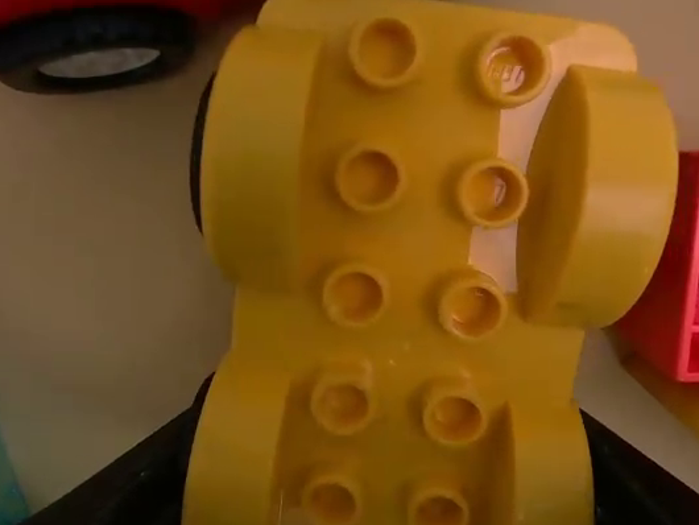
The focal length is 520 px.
Prompt: At what distance from the camera does the spot at (619, 85) appear?
Response: 2.4in

Prompt: Find the distance between the spot at (269, 406) and the camera.
Response: 2.8in

Prompt: Is the spot at (553, 490) more than 1in from where the picture was taken?
Response: yes

